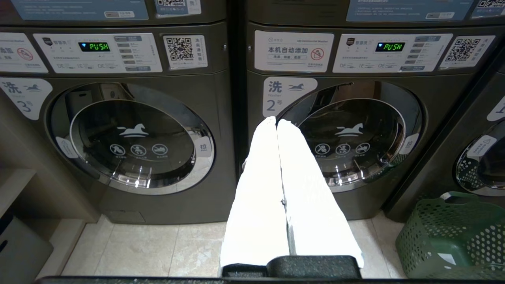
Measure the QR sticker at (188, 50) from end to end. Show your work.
True span ~ 10.0 cm
Endpoints: (166, 52), (206, 49)
Apparent span = sqrt((206 - 166)**2 + (52 - 49)**2) = 40 px
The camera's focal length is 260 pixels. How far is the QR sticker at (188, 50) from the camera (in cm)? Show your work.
Distance = focal length * true span / apparent span = 260 * 10.0 / 40 = 65.0 cm
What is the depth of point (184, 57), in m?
0.68
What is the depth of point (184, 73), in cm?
71.0
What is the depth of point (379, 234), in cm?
131.4
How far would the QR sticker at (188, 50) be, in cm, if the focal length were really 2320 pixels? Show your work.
Distance = focal length * true span / apparent span = 2320 * 10.0 / 40 = 580.0 cm
